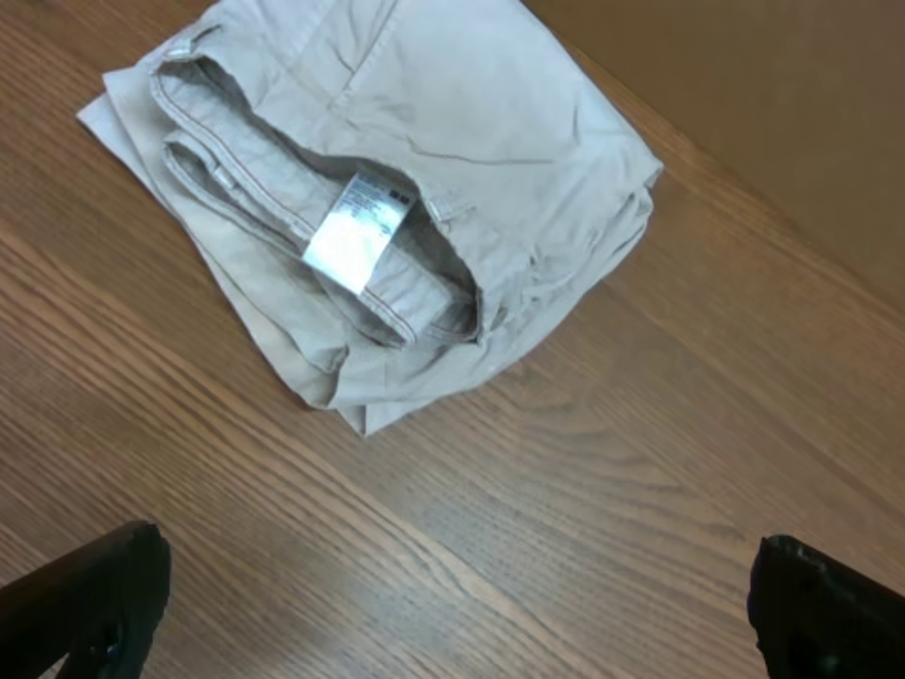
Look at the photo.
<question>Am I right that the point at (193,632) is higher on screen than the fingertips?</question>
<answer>no</answer>
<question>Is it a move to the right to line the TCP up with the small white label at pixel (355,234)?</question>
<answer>no</answer>
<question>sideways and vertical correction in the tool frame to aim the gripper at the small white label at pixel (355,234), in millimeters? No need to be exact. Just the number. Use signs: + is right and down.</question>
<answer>[-59, 23]</answer>
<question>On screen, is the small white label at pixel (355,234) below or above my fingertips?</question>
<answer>above</answer>
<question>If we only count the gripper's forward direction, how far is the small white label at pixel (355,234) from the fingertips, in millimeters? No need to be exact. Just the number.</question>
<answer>255</answer>
